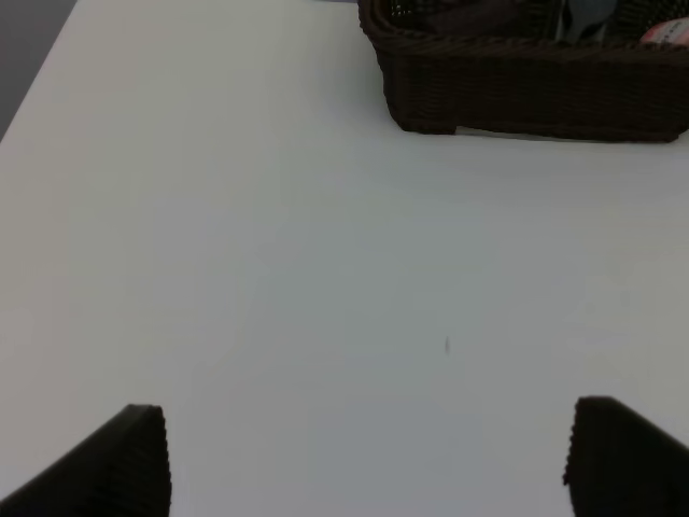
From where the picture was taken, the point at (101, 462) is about 96 millimeters away.
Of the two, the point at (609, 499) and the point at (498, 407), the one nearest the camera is the point at (609, 499).
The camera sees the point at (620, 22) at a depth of 598 millimeters.
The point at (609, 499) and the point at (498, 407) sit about 301 millimeters from each other.
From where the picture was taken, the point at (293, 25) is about 609 millimeters away.
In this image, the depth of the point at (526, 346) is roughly 426 millimeters.
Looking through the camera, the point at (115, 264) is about 447 millimeters away.
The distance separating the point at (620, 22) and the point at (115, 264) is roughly 484 millimeters.
